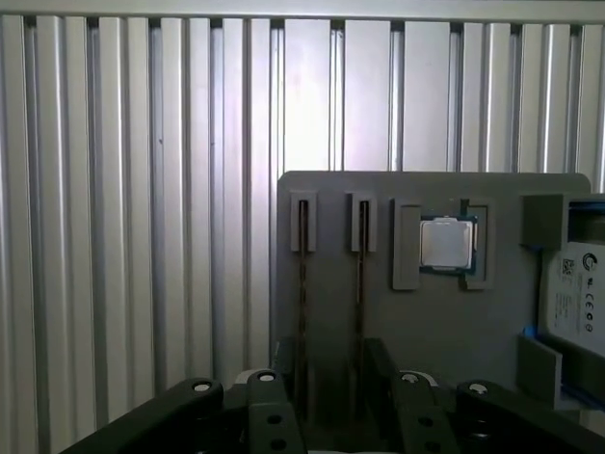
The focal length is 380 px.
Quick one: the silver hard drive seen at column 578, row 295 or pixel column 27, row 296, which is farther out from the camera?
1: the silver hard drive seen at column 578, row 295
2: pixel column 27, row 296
2: pixel column 27, row 296
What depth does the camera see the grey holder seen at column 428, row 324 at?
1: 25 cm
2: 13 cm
1: 25 cm
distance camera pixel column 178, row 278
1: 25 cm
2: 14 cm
1: 25 cm
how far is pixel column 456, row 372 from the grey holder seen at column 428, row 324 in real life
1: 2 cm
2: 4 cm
2: 4 cm
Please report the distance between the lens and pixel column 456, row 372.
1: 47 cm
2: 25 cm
2: 25 cm
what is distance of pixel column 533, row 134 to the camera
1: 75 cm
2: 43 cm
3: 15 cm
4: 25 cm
4: 25 cm
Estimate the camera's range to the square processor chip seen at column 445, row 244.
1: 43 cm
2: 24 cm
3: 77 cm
2: 24 cm
